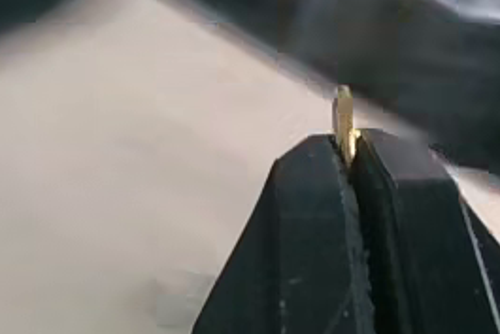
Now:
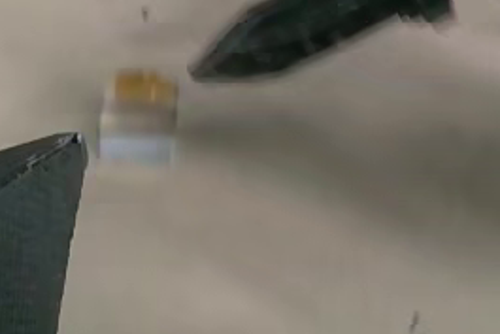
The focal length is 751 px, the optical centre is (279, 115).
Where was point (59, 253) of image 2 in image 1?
on the gripper
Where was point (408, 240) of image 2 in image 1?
out of view
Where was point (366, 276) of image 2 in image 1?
out of view
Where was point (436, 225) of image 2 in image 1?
out of view
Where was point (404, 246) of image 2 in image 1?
out of view
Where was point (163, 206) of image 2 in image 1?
out of view
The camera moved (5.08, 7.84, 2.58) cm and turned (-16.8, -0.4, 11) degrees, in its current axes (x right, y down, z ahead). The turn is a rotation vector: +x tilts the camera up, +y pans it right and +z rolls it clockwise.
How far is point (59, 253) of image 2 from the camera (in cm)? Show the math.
Match in image 1: it moves with the camera, so can't triangulate
Depth ≈ 8.9 cm
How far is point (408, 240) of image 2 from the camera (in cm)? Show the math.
Match in image 1: out of view, so can't triangulate
Depth ≈ 27.9 cm
